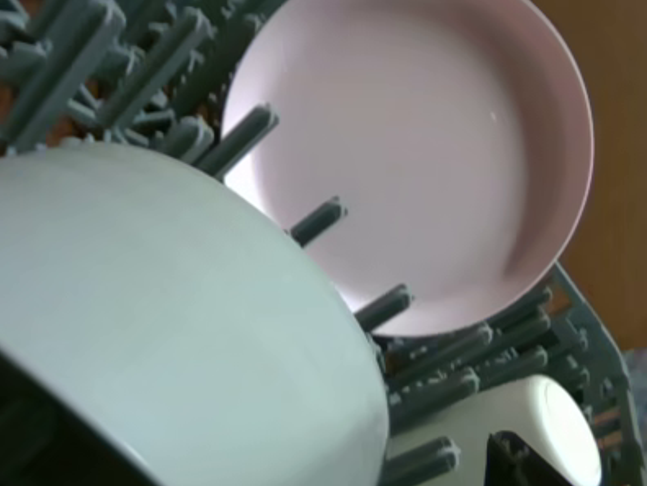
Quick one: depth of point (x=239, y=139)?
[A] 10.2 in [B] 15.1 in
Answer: A
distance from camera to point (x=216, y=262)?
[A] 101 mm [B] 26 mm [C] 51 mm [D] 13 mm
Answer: A
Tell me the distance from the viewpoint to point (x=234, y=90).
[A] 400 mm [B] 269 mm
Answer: B
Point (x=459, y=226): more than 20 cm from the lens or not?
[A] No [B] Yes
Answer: B
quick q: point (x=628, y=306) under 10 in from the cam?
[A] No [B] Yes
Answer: A
